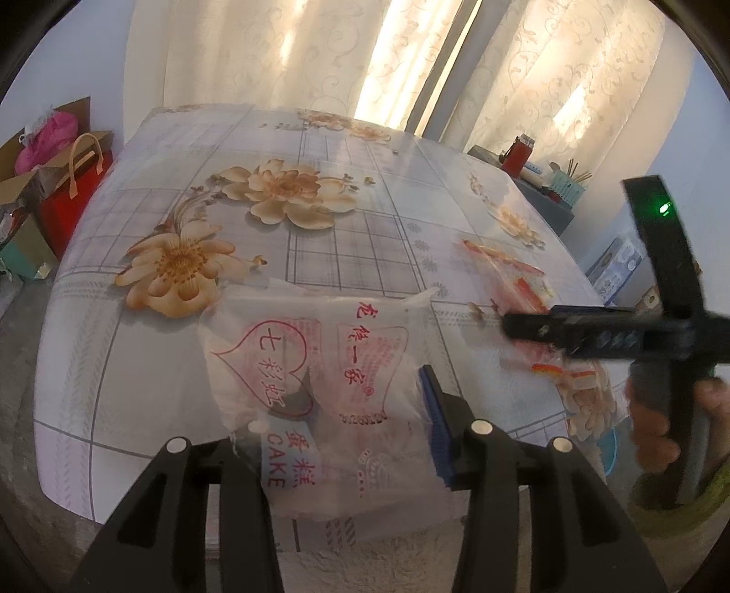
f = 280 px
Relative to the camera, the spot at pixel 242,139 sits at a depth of 27.6cm.
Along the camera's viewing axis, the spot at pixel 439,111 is 85.6cm out.
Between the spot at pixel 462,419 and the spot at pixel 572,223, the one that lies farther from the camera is the spot at pixel 572,223.
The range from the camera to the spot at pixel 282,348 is 9.2cm.
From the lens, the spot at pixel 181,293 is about 13.3cm away.
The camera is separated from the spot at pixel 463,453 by 6.9cm.
